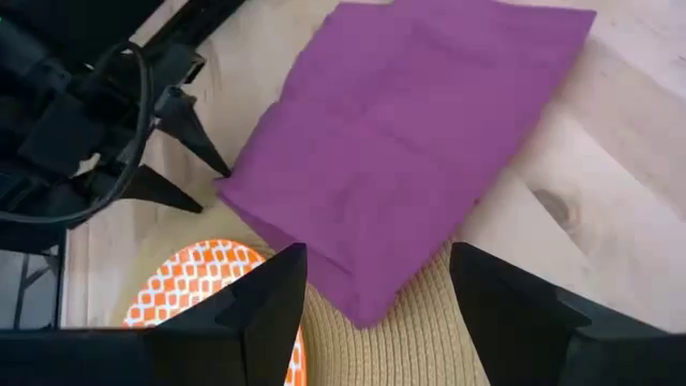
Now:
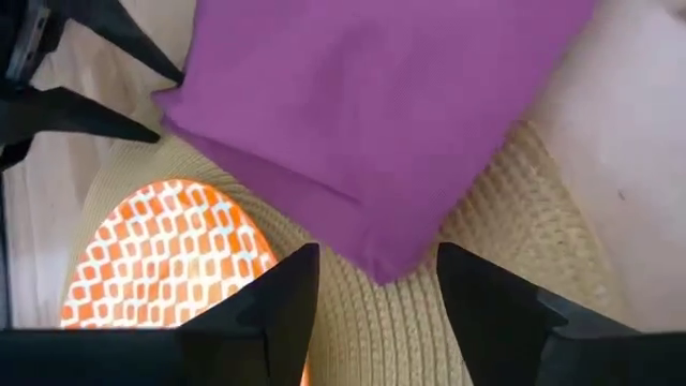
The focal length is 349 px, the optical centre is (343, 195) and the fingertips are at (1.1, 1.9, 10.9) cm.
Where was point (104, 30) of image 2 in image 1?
[186, 140]
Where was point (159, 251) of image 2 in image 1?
[204, 288]
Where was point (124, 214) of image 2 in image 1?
[182, 259]
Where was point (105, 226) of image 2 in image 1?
[166, 265]
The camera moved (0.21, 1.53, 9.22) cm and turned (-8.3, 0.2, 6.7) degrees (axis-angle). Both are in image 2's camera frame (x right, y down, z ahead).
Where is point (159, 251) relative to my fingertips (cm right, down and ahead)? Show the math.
Same point in image 1: (204, 288)
Lens distortion: small
Without the rotation = (204, 288) rotated by (8.3, -0.2, -6.7) degrees = (215, 251)
Shift in x = 215 - 159 = 56 px
Pixels from centre = 215 - 343 = -128 px
Depth = (focal length * move right - pixels from centre * move ahead) / shift = (349 * 0.21 - (-128) * 9.22) / 56 = (73.29 - (-1180.16)) / 56 = 1253.45 / 56 = 22.4 cm
Right of the camera = (x - centre x) * depth / focal length = (159 - 343) * 22.4 / 349 = -11.8 cm
Down from the camera = (y - centre y) * depth / focal length = (251 - 195) * 22.4 / 349 = 3.6 cm
From the fingertips = (right, down, depth) - fingertips = (-11.8, 3.6, 22.4) - (1.1, 1.9, 10.9) = (-12.9, 1.7, 11.5) cm
Would the fingertips close on that exact spot? no
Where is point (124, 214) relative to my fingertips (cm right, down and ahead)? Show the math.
Same point in image 1: (182, 259)
Lens distortion: small
Without the rotation = (182, 259) rotated by (8.3, -0.2, -6.7) degrees = (189, 226)
Shift in x = 189 - 124 = 65 px
Pixels from centre = 189 - 343 = -154 px
Depth = (focal length * move right - pixels from centre * move ahead) / shift = (349 * 0.21 - (-154) * 9.22) / 65 = (73.29 - (-1419.88)) / 65 = 1493.17 / 65 = 23.0 cm
Right of the camera = (x - centre x) * depth / focal length = (124 - 343) * 23.0 / 349 = -14.4 cm
Down from the camera = (y - centre y) * depth / focal length = (214 - 195) * 23.0 / 349 = 1.3 cm
From the fingertips = (right, down, depth) - fingertips = (-14.4, 1.3, 23.0) - (1.1, 1.9, 10.9) = (-15.5, -0.6, 12.1) cm
Would the fingertips close on that exact spot? no
